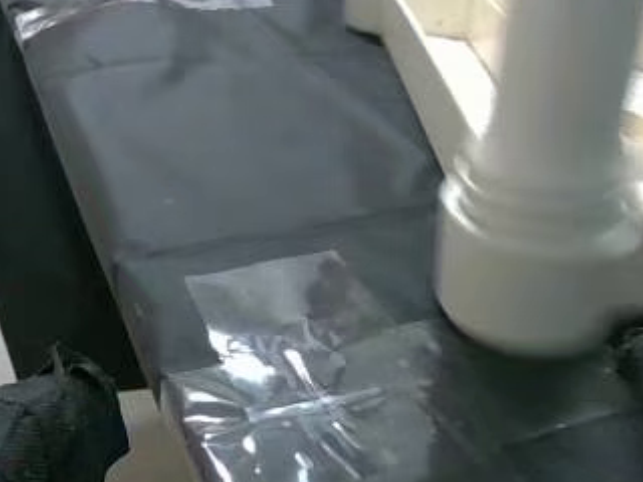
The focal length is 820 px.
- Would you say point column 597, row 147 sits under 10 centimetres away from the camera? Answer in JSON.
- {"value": false}
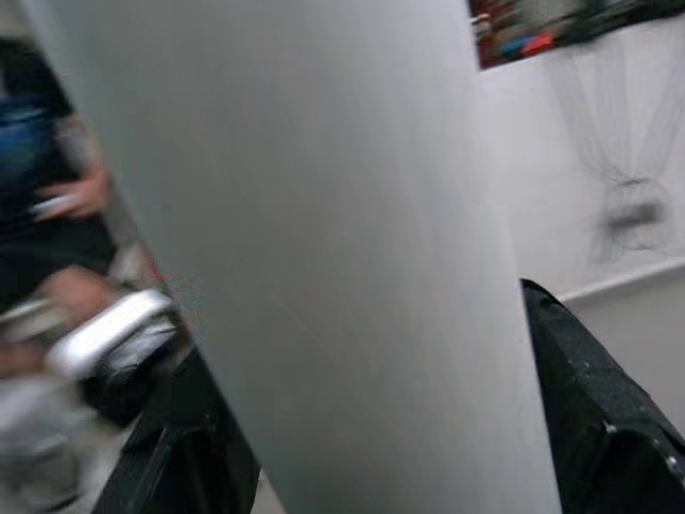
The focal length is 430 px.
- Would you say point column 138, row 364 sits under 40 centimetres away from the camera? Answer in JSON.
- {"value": true}
